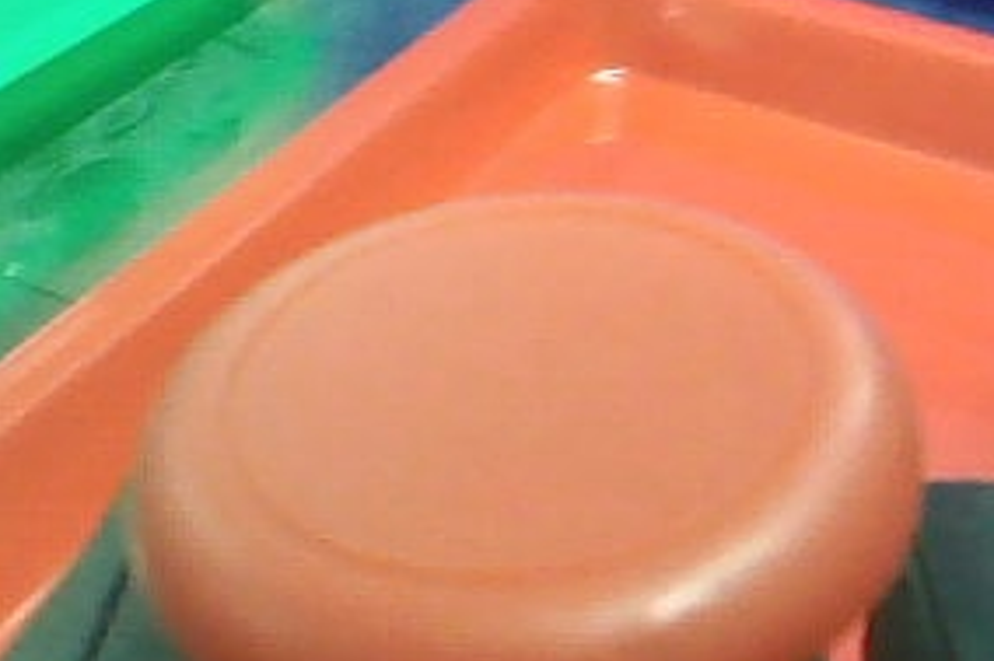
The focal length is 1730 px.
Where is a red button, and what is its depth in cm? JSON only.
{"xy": [523, 480], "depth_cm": 8.1}
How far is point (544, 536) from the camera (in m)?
0.078
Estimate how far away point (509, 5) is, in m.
0.457
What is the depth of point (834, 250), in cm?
42.0
